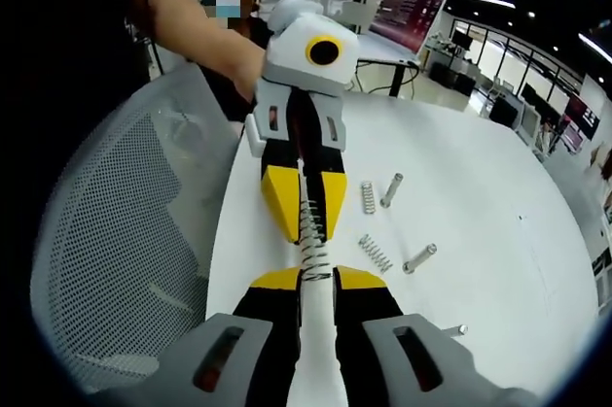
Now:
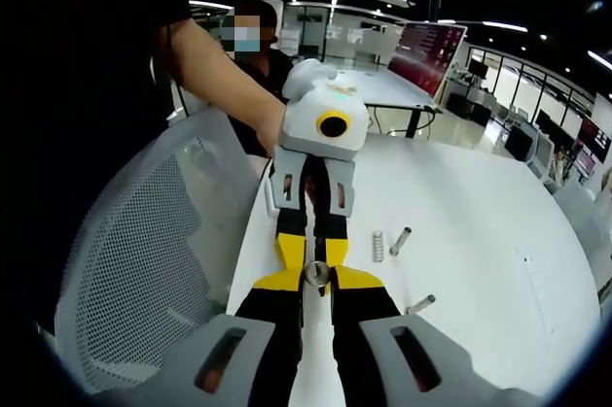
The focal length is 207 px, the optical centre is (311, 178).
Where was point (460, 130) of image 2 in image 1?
[444, 99]
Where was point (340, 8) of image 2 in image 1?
out of view
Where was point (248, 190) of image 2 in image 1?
[229, 150]
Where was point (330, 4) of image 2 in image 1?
out of view
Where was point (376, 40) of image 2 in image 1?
[356, 11]
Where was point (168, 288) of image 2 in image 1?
[148, 259]
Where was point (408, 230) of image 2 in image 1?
[399, 176]
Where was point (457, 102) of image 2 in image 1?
[440, 72]
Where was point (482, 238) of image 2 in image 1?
[475, 193]
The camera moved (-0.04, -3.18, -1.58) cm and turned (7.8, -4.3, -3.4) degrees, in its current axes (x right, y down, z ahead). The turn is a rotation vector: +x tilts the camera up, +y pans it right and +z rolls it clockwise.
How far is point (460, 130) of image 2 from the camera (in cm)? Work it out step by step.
Match in image 1: (444, 99)
Lens distortion: too large to triangulate
Depth ≈ 325.7 cm
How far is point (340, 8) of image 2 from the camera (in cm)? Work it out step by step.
Match in image 1: out of view, so can't triangulate
Depth ≈ 413.4 cm
